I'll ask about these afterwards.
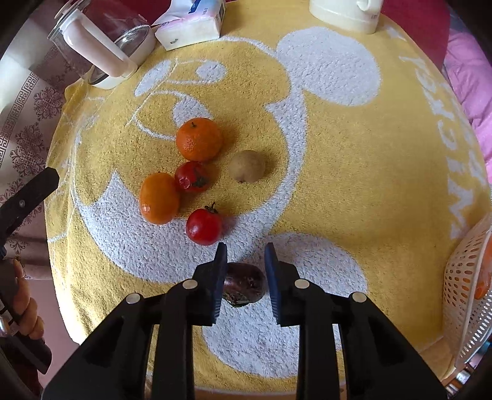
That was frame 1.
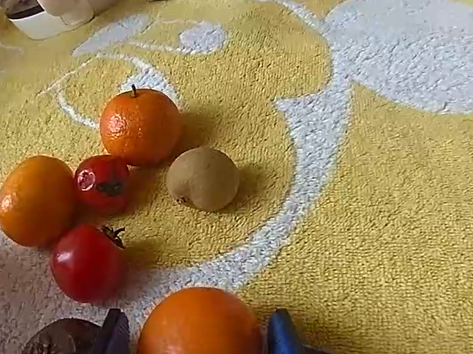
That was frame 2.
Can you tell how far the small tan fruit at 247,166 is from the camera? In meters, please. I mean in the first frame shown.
0.139
